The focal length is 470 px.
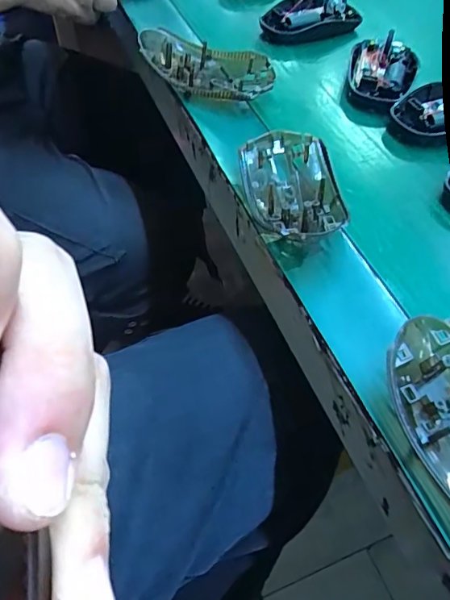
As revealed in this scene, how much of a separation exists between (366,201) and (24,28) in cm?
65.6

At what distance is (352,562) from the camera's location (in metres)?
0.846

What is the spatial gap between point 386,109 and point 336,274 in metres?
0.179

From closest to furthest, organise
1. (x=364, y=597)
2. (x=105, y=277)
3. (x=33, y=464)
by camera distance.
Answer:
(x=33, y=464) → (x=105, y=277) → (x=364, y=597)

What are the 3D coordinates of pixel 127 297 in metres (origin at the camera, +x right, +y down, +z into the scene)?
(-0.117, -0.003, 0.562)

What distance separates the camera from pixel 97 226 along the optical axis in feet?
1.731

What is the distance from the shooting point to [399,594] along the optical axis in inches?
31.35

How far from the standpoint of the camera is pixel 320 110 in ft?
1.232

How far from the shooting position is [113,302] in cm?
56.3

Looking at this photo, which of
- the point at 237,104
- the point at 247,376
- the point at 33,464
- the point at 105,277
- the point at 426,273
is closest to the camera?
the point at 33,464

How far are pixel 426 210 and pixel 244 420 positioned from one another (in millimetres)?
188

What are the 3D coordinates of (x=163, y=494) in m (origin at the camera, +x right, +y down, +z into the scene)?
(-0.039, 0.123, 0.297)

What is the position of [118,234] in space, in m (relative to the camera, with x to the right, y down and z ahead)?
(-0.120, -0.074, 0.530)

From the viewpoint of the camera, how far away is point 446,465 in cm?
21.5

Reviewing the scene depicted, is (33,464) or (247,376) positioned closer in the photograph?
(33,464)

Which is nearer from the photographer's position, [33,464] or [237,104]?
[33,464]

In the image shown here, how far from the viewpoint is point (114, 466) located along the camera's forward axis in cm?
29.2

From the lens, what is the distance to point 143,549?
0.297 meters

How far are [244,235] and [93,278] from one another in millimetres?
260

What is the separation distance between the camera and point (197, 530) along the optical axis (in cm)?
31.0

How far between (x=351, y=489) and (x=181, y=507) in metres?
0.726

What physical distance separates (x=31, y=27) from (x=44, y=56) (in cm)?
6.9

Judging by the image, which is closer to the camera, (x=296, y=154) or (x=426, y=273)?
(x=426, y=273)
